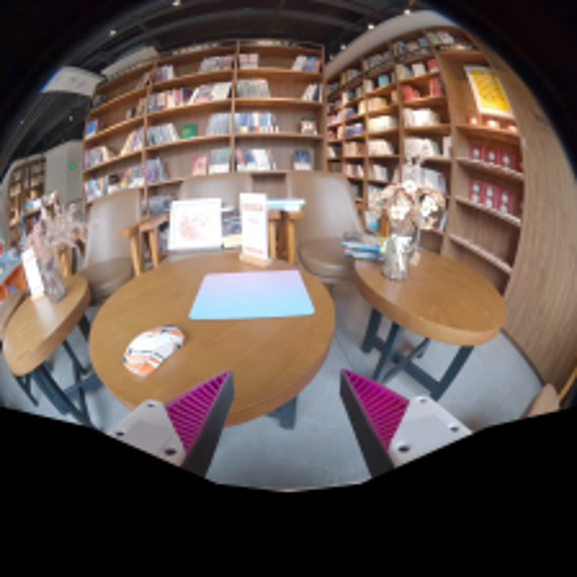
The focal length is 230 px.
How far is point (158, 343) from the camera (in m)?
0.32
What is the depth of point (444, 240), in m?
1.67
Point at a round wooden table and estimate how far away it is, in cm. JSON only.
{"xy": [258, 349], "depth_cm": 36.9}
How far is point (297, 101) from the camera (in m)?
1.52
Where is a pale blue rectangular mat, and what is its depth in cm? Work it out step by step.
Location: (253, 294)
Edge pixels: (197, 294), (307, 294)
Size in the image = 307 − 197 = 110 px
Actual size ≈ 26.3 cm
Depth = focal length × actual size ÷ size in the image = 230 × 26.3 ÷ 110 = 55.0 cm
